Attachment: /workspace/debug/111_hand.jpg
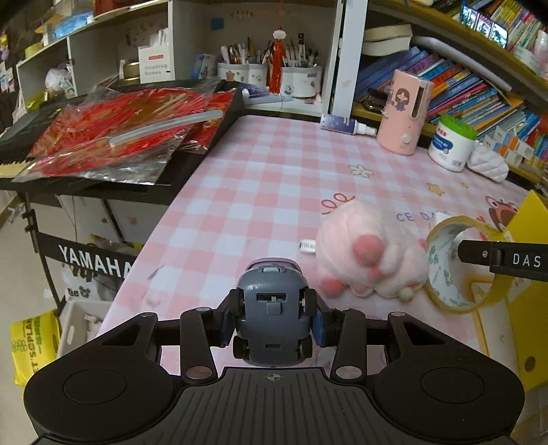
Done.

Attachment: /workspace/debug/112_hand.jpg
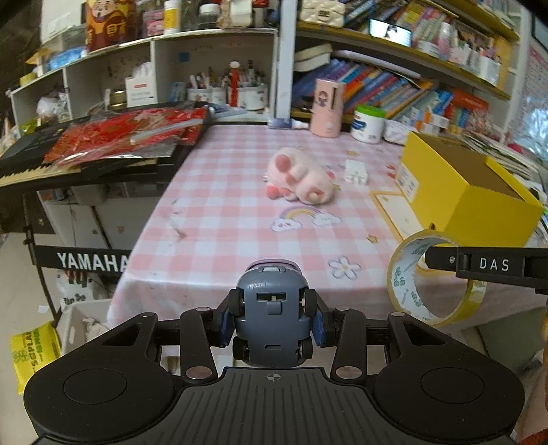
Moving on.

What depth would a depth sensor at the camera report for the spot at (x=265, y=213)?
Around 386mm

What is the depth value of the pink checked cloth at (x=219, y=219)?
Around 368mm

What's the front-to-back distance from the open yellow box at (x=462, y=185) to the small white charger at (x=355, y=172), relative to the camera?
Around 195mm

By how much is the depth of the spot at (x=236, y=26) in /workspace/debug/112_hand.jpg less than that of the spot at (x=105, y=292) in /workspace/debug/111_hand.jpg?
372mm

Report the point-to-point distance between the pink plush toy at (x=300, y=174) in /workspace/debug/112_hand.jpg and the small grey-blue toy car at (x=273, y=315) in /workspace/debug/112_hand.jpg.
Around 287mm

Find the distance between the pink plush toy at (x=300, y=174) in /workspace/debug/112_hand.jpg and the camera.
Around 372mm

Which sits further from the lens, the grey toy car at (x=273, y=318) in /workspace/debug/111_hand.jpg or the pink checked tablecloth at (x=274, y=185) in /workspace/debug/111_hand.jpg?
The pink checked tablecloth

